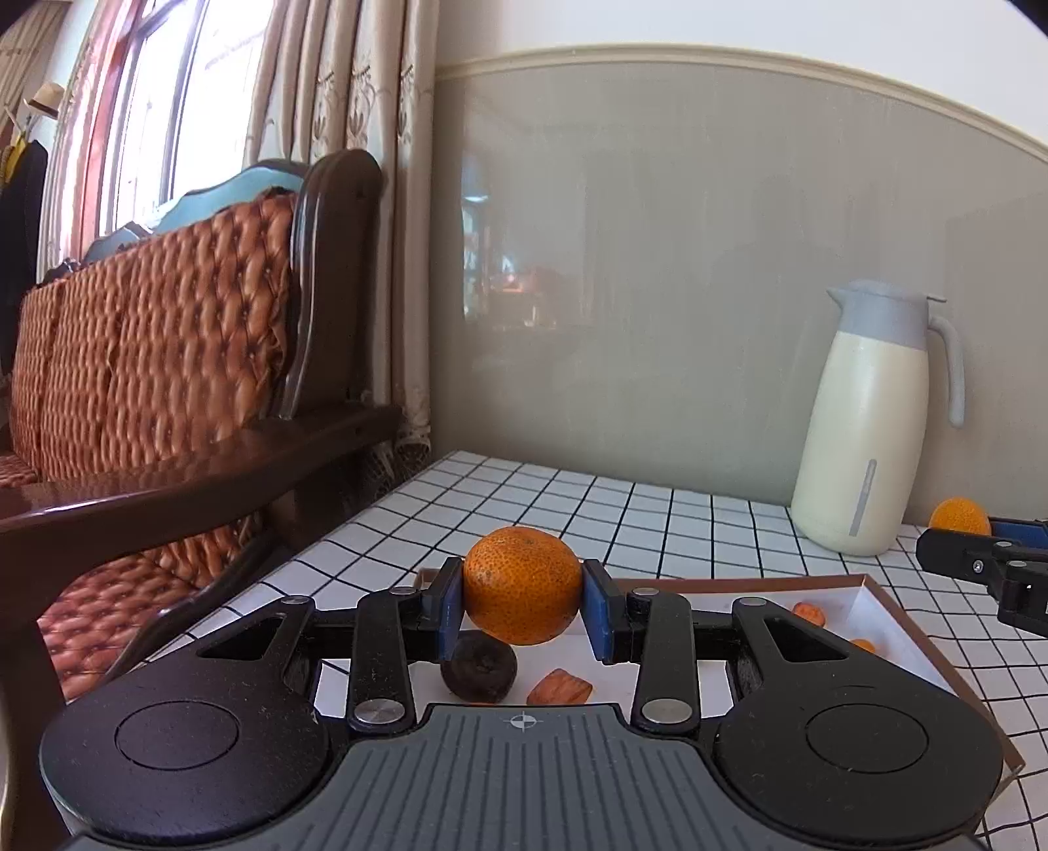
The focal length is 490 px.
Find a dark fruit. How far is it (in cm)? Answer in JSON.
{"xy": [482, 669], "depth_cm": 24.7}
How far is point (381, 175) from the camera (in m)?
0.554
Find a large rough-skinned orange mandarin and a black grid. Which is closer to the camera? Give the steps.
Large rough-skinned orange mandarin: pixel (522, 577), depth ~ 12.3 cm
Black grid: pixel (646, 530), depth ~ 46.7 cm
Depths: 12.3 < 46.7
Closer: large rough-skinned orange mandarin
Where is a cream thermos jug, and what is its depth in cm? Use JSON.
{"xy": [864, 441], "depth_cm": 38.2}
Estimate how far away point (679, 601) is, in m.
0.095
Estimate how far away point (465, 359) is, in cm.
66.1
